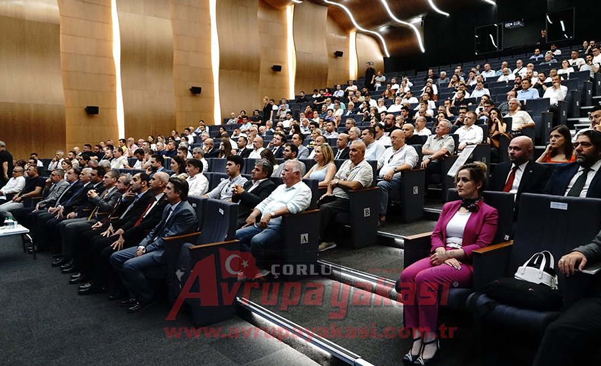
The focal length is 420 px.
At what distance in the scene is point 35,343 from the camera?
2.20 meters

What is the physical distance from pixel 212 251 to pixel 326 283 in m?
0.78

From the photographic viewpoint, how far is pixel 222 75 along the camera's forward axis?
10.5 meters

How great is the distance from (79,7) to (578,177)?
9342 millimetres

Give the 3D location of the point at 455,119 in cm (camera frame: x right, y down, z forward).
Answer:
(192, -79, 521)

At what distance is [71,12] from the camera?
8449 mm

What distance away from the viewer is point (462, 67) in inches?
411

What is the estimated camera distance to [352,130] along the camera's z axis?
13.4 ft

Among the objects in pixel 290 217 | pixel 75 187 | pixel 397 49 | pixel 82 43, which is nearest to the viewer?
pixel 290 217

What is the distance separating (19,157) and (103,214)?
18.1 feet

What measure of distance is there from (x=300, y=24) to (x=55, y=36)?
6301 millimetres

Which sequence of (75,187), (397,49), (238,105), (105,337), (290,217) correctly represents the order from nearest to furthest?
(105,337)
(290,217)
(75,187)
(238,105)
(397,49)

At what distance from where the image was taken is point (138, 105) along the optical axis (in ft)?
30.4

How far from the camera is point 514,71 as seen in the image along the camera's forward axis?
7.49 meters

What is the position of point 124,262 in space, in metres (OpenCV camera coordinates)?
(-1.07, 0.49, 2.59)

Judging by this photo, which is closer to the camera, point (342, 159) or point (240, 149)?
point (342, 159)

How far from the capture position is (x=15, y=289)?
10.1ft

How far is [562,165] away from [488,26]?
10700 millimetres

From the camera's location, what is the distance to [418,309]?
1774mm

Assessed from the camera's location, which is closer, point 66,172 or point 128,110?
point 66,172

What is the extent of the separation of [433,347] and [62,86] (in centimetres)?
878

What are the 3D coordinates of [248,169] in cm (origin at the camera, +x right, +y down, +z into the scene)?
(-56, -14, 455)
